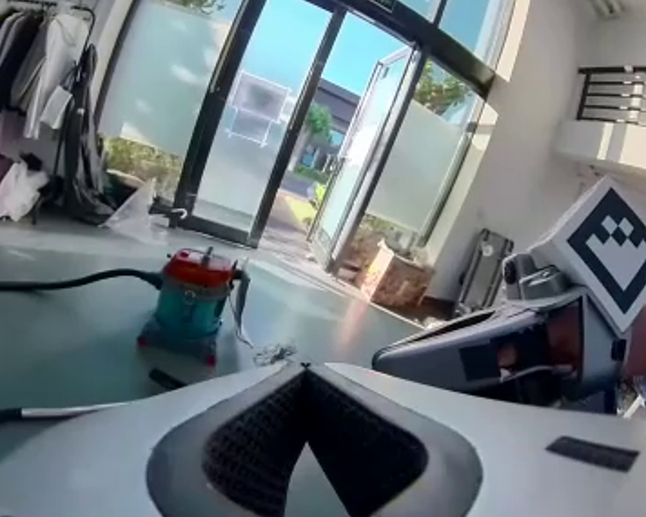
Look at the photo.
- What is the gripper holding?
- The gripper doesn't appear to be holding anything.
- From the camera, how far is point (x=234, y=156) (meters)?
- 2.22 m
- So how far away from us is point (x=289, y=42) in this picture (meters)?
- 1.93 m
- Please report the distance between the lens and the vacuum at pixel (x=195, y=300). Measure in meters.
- 1.03 m
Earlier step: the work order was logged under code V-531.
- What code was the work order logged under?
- V-531
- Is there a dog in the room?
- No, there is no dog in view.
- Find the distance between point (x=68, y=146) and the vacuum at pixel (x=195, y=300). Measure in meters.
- 1.57 m
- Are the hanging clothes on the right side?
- No, they're on the left.
